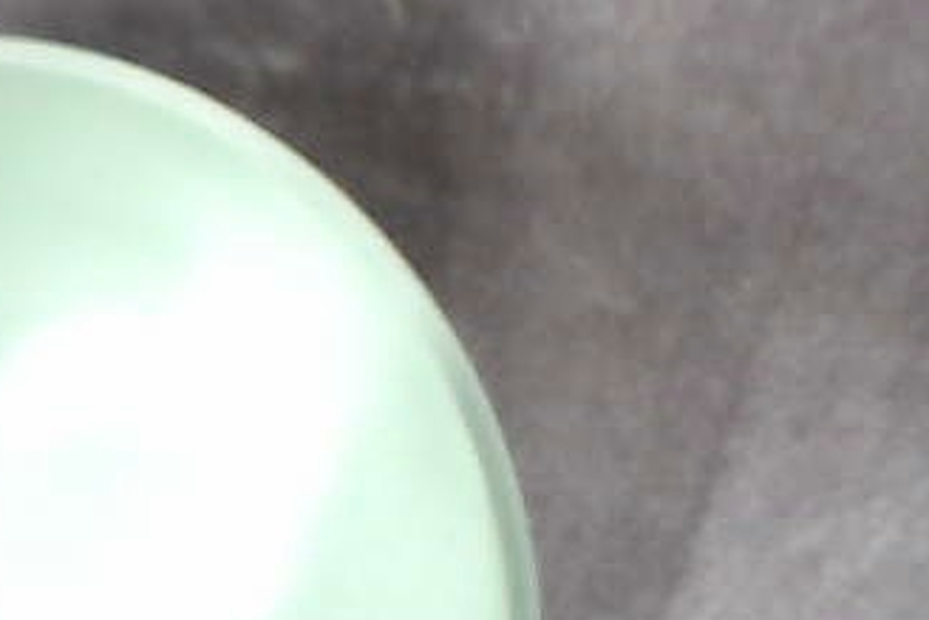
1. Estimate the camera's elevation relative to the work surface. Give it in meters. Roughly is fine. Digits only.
0.19
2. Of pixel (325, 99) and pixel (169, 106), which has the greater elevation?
pixel (169, 106)
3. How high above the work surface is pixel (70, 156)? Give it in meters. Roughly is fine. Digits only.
0.03
